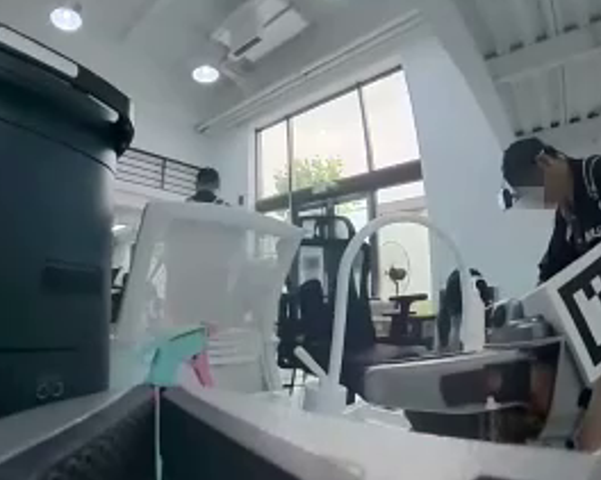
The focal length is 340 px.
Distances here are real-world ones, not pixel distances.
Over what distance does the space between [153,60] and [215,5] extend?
1.67 m

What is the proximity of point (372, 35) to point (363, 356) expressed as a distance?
4754 mm

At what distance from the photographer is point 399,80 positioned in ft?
17.90

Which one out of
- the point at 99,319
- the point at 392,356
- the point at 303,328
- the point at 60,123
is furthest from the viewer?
the point at 303,328

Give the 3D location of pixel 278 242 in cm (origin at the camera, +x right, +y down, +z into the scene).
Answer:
(-5.3, 0.6, 89.9)

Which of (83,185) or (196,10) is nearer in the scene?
(83,185)

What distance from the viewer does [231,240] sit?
0.79 meters

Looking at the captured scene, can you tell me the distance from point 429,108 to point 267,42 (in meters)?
2.70

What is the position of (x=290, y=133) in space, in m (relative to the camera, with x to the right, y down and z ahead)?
(-0.124, -2.007, 6.545)

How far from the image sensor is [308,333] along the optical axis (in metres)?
1.79

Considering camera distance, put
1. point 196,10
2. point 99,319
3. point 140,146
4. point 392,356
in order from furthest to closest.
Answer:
point 140,146
point 196,10
point 392,356
point 99,319

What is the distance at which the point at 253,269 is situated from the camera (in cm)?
86.9

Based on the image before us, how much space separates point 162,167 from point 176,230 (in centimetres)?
558.5

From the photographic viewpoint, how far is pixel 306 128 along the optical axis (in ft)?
20.95

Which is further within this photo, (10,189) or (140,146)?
(140,146)

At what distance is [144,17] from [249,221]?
5.51 m

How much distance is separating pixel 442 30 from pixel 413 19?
3.12 meters

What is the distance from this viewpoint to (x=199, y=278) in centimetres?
76.0

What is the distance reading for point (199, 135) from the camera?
6.45m

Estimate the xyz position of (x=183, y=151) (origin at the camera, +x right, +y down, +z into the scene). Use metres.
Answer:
(-2.107, -1.691, 6.092)

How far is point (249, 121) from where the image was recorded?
663.9 cm

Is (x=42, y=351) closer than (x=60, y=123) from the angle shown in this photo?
Yes

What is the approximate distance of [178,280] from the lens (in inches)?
28.54
